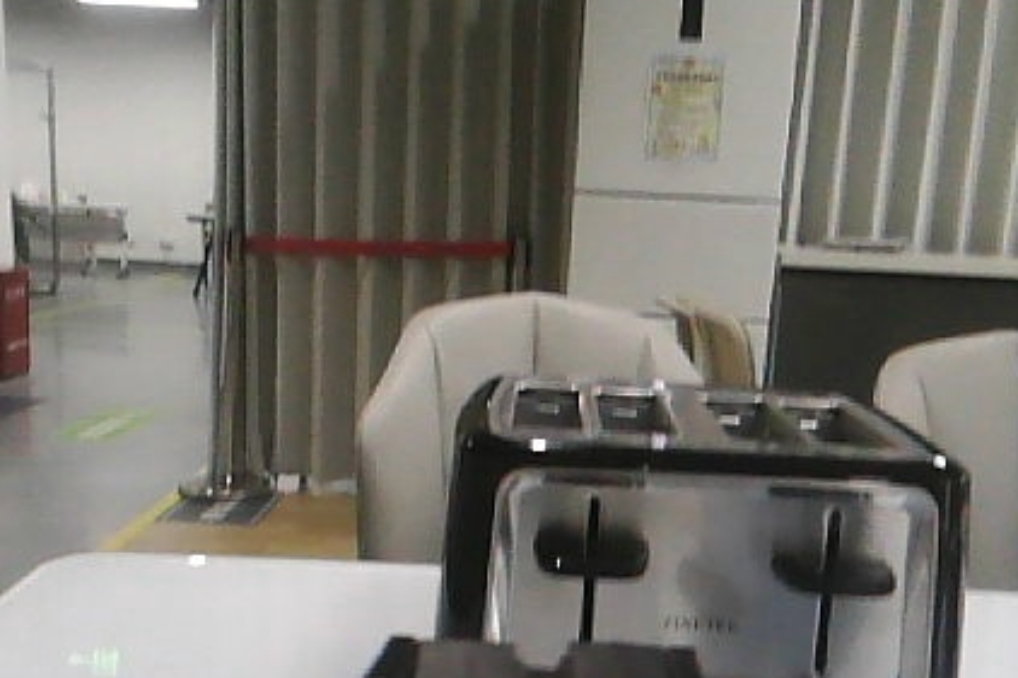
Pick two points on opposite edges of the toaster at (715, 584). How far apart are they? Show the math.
Physical size ≈ 25.0 cm
Edge pixels: (445, 563), (960, 603)
Size in the image = √((960 - 445)² + (603 - 563)²) = 517 px
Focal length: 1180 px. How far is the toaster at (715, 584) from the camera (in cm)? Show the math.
Depth = focal length × physical size / size in the image = 1180 × 25.0 / 517 = 57.1 cm
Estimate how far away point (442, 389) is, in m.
1.55
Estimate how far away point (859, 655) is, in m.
0.58
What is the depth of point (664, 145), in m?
3.37
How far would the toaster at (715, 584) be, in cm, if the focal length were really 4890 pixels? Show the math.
Depth = focal length × physical size / size in the image = 4890 × 25.0 / 517 = 236.5 cm
